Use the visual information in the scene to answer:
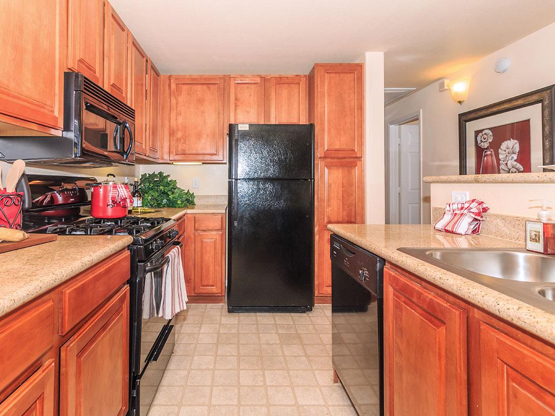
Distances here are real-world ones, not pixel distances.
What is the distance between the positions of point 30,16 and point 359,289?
68.0 inches

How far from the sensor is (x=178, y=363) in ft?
6.33

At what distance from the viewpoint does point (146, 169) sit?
3.53 metres

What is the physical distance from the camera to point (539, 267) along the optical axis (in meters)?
1.08

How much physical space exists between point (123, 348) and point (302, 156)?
6.64 feet

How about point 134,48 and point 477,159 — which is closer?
point 134,48

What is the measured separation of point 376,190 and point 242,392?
6.75 feet

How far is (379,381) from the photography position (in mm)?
1197

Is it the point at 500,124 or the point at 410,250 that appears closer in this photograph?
the point at 410,250

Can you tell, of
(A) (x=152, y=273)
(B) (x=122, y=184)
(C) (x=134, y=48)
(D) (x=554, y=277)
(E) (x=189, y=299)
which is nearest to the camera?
(D) (x=554, y=277)

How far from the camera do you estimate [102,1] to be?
1.77 meters

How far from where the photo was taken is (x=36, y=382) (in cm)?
69

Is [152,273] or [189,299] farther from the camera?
[189,299]

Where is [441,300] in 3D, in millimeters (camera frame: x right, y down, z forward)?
(445, 252, 848)

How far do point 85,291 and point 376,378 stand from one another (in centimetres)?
110

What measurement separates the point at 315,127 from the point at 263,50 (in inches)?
32.5

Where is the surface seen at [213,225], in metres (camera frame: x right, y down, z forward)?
(-0.60, 0.17, 2.89)

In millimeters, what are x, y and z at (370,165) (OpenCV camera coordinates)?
(872, -403, 2921)

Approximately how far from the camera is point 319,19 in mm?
2272

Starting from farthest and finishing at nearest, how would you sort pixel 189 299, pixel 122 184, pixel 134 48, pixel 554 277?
pixel 189 299 > pixel 134 48 > pixel 122 184 > pixel 554 277

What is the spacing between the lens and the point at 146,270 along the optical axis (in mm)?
1381

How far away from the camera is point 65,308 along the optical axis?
2.67ft

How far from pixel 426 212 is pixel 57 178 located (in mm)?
3789
